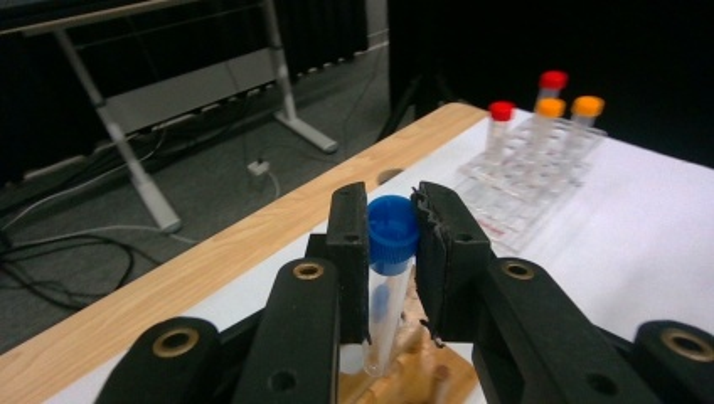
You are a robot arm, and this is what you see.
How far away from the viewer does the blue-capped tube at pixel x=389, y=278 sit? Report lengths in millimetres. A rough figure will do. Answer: 107 mm
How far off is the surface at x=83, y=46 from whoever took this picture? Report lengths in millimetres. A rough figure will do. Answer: 1288 mm
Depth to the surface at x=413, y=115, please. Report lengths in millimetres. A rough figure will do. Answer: 1778 mm
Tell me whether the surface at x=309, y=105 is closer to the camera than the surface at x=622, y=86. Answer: no
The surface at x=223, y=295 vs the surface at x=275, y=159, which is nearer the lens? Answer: the surface at x=223, y=295
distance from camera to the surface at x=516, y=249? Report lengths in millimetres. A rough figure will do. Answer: 364 mm
